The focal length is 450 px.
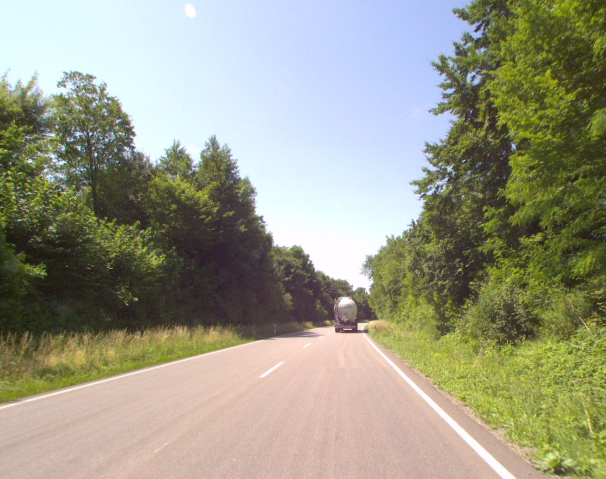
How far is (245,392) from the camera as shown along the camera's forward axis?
29.8ft

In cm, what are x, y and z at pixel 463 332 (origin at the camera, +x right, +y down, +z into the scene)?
(768, 432, 2039)

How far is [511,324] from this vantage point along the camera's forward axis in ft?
51.9

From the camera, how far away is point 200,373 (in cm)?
1254

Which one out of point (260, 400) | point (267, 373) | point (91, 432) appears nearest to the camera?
point (91, 432)

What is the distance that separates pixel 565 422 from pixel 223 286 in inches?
1537

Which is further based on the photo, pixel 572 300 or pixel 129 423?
pixel 572 300

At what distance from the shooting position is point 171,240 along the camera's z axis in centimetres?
3593

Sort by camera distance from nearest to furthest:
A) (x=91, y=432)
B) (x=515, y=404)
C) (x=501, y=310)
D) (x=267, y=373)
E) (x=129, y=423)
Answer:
(x=91, y=432) < (x=129, y=423) < (x=515, y=404) < (x=267, y=373) < (x=501, y=310)

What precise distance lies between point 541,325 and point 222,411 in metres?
12.2

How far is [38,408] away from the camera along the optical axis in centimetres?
770

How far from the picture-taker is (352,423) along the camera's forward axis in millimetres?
6223

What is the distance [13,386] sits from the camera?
989 centimetres

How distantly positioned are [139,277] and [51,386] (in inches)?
636

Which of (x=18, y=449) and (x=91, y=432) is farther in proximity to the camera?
(x=91, y=432)

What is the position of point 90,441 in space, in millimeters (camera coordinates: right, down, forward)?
(-2704, 2552, 5611)

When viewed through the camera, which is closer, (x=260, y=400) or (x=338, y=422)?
(x=338, y=422)

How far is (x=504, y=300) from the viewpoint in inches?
630

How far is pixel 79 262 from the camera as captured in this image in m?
20.6

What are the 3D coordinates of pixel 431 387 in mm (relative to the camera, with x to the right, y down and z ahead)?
(2812, 3153, 9209)

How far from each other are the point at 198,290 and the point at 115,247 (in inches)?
439

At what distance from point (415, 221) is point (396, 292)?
19.3 meters

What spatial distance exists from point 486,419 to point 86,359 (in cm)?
1168
